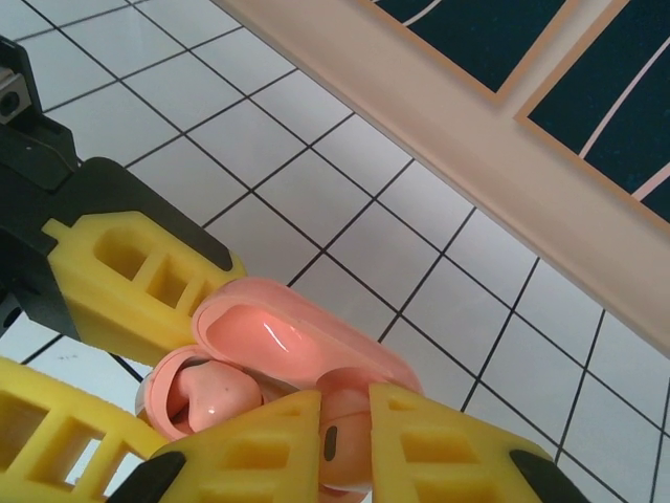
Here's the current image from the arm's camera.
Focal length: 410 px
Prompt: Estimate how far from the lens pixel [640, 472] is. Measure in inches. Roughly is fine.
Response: 16 in

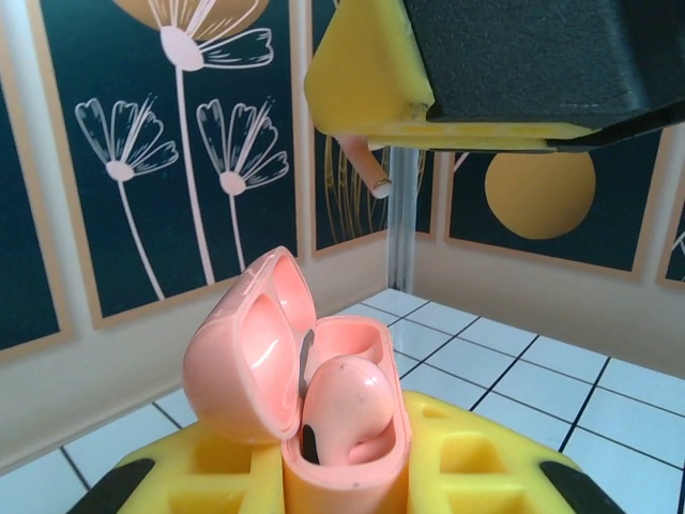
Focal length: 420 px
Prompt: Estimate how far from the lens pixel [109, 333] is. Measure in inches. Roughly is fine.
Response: 20 in

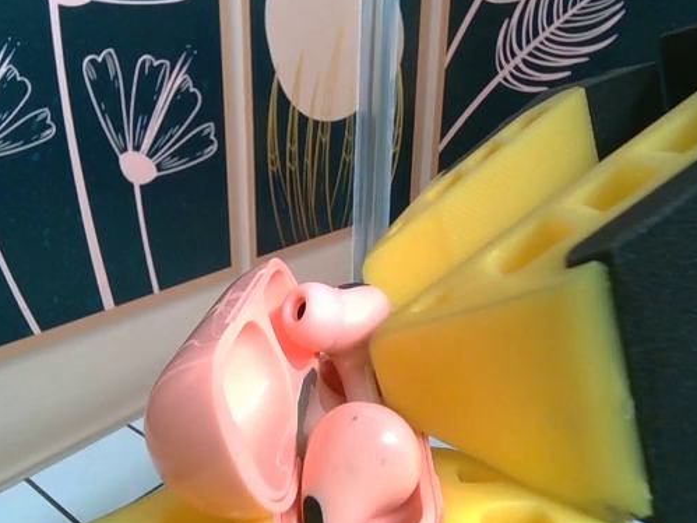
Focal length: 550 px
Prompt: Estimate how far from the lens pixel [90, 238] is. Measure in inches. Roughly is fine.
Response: 20 in

